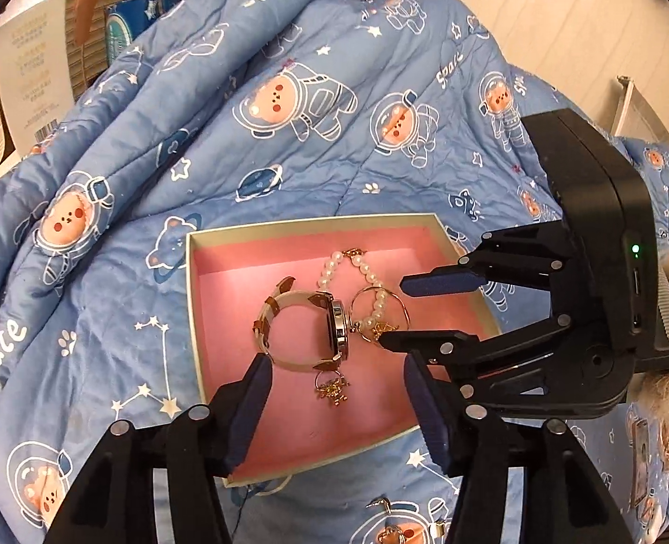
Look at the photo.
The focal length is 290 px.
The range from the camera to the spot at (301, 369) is 0.18 m.
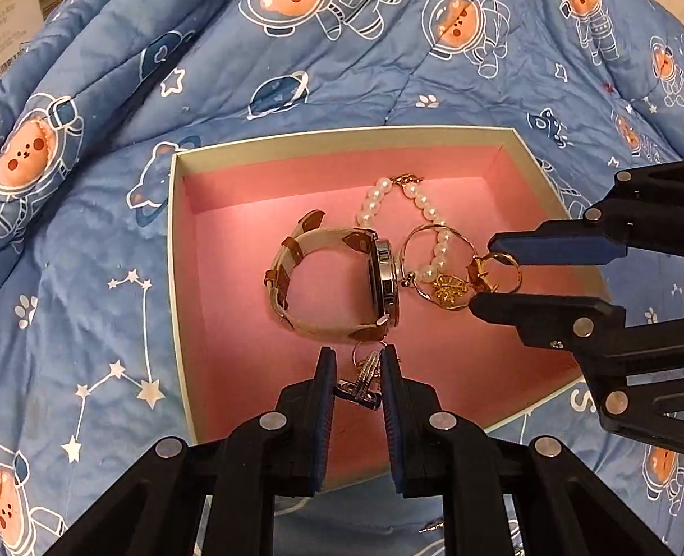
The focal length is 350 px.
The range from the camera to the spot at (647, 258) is 0.22 m.
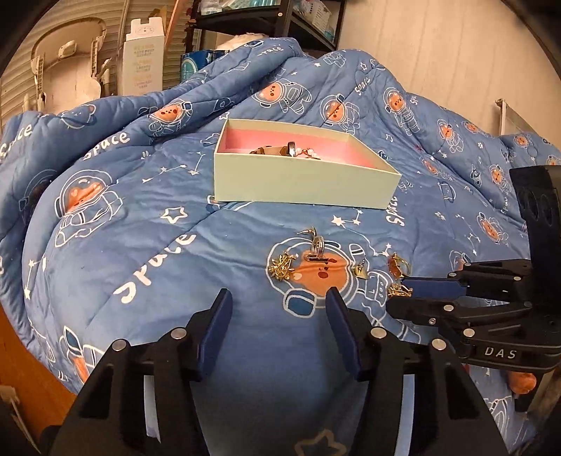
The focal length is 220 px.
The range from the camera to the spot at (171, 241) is 0.14 m.
